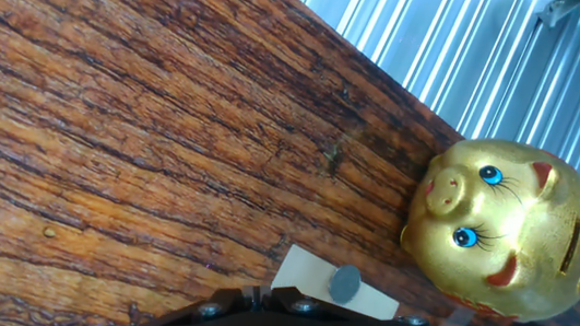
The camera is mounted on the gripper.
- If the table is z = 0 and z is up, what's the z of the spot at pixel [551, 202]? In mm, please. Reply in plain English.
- Measured up from the table, the spot at pixel [551, 202] is at 111 mm.
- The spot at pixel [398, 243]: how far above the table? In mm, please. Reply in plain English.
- The spot at pixel [398, 243] is 0 mm above the table.
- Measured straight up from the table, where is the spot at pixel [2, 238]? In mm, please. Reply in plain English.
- Relative to the table, the height of the spot at pixel [2, 238] is 0 mm.
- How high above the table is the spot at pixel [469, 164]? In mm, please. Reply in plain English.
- The spot at pixel [469, 164] is 63 mm above the table.
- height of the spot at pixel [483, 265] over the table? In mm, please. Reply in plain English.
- The spot at pixel [483, 265] is 89 mm above the table.
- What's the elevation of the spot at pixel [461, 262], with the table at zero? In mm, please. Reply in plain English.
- Relative to the table, the height of the spot at pixel [461, 262] is 77 mm.
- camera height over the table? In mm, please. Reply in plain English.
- The lens's height over the table is 277 mm.
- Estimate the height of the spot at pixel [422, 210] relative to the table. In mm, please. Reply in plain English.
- The spot at pixel [422, 210] is 46 mm above the table.
